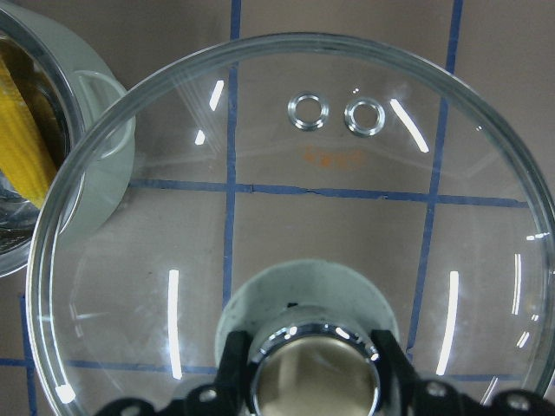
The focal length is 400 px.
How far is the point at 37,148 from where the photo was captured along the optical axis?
0.373 metres

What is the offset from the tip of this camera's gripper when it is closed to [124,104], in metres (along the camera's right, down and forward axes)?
(-0.082, -0.105, 0.020)

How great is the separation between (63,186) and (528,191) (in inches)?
8.63

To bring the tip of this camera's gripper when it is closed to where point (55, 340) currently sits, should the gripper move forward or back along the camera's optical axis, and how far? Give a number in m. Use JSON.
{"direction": "forward", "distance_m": 0.029}

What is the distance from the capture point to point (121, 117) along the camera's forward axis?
181 millimetres

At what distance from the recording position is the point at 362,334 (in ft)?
0.445

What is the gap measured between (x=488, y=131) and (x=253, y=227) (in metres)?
0.321

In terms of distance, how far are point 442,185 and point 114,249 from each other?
1.294 ft

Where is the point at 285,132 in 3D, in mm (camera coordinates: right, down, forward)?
(3, -82, 448)

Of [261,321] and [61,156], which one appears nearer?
[261,321]

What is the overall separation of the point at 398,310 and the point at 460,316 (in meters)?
0.080

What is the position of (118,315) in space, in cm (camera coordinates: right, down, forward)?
(-18.0, 12.1, 43.9)

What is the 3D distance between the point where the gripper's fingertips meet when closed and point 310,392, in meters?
0.031

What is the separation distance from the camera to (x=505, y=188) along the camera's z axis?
1.549 feet

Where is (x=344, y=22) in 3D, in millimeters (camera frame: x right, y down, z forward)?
(67, -198, 432)

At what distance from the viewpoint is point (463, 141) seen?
0.459 meters

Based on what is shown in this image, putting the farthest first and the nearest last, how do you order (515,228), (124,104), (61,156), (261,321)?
(515,228) → (61,156) → (124,104) → (261,321)

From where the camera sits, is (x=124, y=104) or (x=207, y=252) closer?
(x=124, y=104)

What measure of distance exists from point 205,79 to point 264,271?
96 mm

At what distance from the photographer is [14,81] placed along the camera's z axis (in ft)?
1.276

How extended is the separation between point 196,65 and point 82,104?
0.602 feet

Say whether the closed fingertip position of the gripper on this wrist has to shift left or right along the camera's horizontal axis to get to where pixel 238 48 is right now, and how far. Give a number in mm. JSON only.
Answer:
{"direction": "left", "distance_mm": 31}

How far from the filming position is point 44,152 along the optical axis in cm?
38.1

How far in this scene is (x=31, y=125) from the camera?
37.0 cm

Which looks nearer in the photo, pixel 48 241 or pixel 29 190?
pixel 48 241

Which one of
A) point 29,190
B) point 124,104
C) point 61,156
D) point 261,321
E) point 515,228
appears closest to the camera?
point 261,321

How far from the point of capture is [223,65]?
7.44 inches
